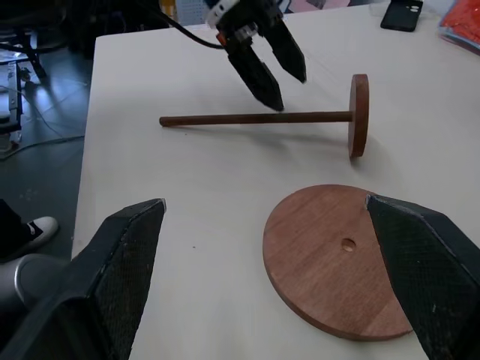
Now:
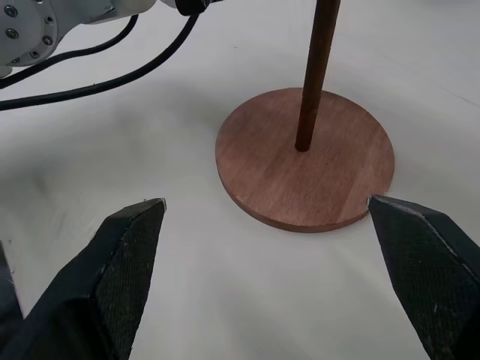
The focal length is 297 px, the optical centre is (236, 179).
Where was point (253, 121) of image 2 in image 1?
[309, 206]
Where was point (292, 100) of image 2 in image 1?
[352, 197]
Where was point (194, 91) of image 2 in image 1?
[265, 164]
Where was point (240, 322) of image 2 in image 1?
out of view
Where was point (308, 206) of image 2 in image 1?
[336, 307]
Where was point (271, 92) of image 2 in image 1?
[334, 185]
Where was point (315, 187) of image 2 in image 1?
[349, 290]
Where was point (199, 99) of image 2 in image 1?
[267, 172]
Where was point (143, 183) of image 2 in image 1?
[196, 231]
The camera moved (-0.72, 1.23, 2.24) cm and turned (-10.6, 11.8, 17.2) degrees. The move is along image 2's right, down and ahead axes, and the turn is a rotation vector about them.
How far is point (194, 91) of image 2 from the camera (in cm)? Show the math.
In image 1: (265, 164)
Lens distortion: small
Corrected for the turn = (265, 164) rotated by (10.6, -11.8, -17.2) degrees = (190, 109)
Disparity in y = 109 - 91 = 18 px
Pixels from centre = 109 - 179 = -70 px
Depth = (focal length · move down - pixels from centre · move ahead) / disparity = (297 · 1.23 - (-70) · 2.24) / 18 = (365.31 - (-156.8)) / 18 = 522.11 / 18 = 29.0 cm
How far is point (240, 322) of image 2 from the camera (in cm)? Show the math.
In image 1: out of view, so can't triangulate
Estimated depth ≈ 16.7 cm
